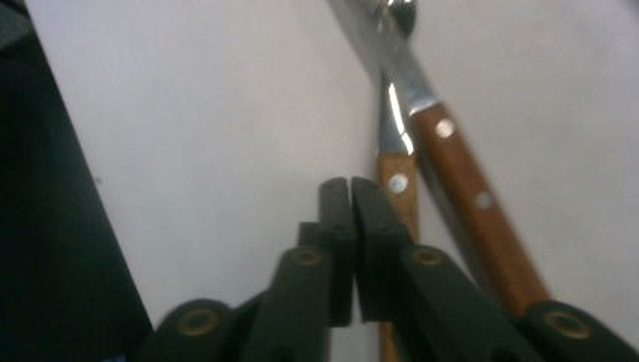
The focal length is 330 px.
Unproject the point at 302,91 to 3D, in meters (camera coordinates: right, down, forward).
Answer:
(-0.007, -0.036, 0.132)

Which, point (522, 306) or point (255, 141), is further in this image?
point (255, 141)

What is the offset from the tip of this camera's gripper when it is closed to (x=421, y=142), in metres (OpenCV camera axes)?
(0.028, -0.020, 0.005)

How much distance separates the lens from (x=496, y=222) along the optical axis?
106 mm

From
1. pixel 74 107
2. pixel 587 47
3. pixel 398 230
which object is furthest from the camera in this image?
pixel 74 107

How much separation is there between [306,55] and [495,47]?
73 millimetres

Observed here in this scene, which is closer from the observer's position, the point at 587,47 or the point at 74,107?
the point at 587,47

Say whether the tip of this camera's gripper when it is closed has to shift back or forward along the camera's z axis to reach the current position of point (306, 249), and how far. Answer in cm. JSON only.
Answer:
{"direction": "back", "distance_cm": 4.0}

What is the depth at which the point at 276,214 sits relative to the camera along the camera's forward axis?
0.419ft

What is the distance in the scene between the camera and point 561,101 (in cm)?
12.1

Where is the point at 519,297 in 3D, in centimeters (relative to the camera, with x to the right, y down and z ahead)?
(5.7, 3.3, 9.2)

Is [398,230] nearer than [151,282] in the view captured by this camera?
Yes

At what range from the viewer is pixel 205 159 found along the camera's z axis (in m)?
0.133

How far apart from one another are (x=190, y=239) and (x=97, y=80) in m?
0.083

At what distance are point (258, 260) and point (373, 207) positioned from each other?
2.46 inches

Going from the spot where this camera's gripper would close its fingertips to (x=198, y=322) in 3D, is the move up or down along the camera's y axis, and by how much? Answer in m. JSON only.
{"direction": "down", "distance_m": 0.017}

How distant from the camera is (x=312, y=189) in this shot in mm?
127

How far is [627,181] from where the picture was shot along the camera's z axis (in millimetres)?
115

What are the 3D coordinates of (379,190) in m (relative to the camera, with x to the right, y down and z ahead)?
(0.017, 0.003, 0.091)

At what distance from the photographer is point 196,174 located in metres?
0.133

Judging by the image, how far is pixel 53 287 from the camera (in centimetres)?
14.4

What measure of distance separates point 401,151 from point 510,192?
0.043m

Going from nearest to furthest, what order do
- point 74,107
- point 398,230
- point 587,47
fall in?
point 398,230 < point 587,47 < point 74,107

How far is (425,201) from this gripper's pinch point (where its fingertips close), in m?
0.032

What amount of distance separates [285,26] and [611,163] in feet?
0.438

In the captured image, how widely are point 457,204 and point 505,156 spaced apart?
2.9 cm

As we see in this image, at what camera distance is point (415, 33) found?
0.426 feet
